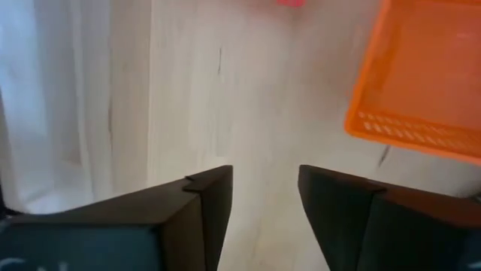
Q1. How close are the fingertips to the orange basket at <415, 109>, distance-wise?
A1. around 0.176 m

